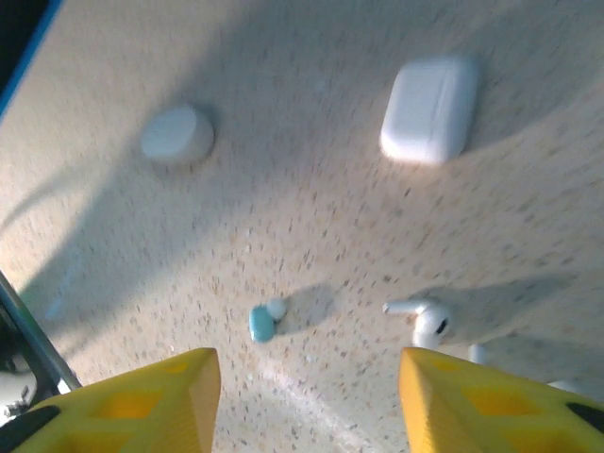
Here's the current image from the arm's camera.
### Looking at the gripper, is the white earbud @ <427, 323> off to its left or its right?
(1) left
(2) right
(2)

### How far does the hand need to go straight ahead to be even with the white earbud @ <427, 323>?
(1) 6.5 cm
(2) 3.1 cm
(1)

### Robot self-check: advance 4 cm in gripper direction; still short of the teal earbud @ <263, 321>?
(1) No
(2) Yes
(2)

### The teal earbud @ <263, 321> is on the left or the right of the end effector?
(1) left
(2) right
(1)

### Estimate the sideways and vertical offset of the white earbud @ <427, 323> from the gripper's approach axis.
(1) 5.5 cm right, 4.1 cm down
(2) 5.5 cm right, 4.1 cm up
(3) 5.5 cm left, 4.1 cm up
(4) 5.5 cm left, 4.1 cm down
(1)

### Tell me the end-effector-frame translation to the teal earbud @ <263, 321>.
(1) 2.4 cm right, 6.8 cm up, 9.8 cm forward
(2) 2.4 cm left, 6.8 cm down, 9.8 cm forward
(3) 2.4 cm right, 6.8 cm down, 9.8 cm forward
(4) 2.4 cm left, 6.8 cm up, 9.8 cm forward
(2)

